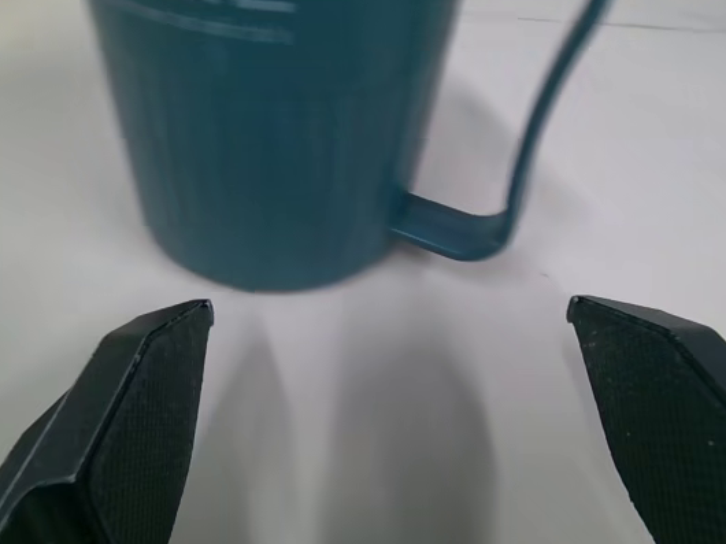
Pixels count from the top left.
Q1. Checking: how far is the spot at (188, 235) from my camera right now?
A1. ~12.5 cm

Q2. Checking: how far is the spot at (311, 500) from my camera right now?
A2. ~10.2 cm

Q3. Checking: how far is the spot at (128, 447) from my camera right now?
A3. ~6.3 cm

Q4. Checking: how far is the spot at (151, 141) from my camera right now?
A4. ~10.8 cm

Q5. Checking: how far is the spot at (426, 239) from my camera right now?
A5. ~13.8 cm

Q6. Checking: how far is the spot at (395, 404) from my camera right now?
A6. ~11.9 cm

